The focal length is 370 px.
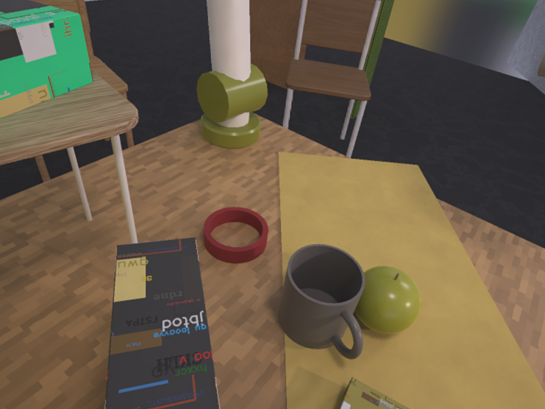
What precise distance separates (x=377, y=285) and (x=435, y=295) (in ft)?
0.45

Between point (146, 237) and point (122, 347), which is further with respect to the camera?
point (146, 237)

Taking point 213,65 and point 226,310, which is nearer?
point 226,310

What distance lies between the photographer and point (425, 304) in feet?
1.58

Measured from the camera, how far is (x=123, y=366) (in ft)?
0.67

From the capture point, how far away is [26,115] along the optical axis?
289mm

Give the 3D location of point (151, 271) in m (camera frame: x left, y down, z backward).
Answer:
(0.084, 0.047, -0.256)

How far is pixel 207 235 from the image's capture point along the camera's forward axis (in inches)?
19.89

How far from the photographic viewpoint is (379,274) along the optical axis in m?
0.42

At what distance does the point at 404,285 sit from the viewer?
40.9 cm

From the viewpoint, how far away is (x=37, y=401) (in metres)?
0.35

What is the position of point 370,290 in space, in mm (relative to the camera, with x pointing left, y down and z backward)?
(-110, 97, -410)

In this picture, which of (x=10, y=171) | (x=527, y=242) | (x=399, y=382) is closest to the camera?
(x=399, y=382)

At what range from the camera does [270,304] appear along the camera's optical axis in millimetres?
458

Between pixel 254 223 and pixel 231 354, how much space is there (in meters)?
0.20

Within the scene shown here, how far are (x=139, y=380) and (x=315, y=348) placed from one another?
25.5cm

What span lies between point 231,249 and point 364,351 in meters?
0.21

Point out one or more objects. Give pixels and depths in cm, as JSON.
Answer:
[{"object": "mug", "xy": [323, 284], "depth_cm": 46.6}]
